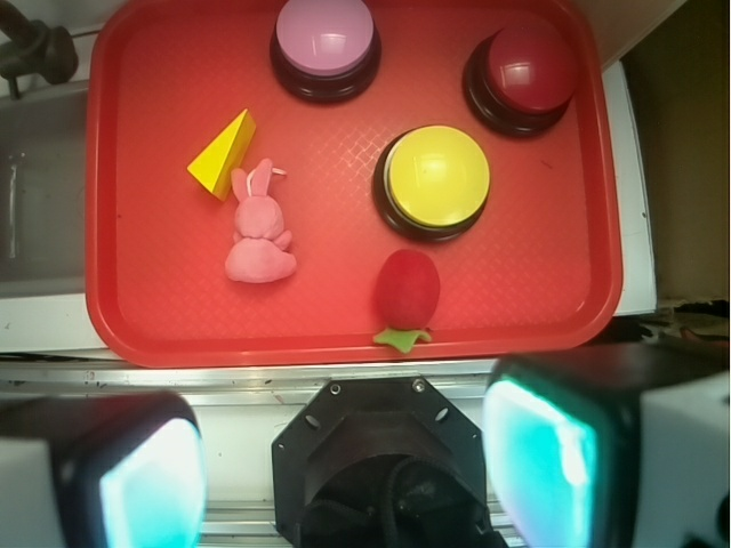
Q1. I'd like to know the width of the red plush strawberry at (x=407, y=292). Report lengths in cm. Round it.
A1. 4 cm wide.

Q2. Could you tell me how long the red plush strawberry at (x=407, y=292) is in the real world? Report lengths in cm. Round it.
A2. Somewhere around 7 cm.

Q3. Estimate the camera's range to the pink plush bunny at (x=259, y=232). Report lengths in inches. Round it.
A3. About 10 in.

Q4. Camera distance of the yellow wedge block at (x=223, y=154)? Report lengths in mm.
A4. Depth: 260 mm.

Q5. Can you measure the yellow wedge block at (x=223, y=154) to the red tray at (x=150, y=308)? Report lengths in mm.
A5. roughly 129 mm

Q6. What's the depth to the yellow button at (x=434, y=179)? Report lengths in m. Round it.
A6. Estimated at 0.26 m.

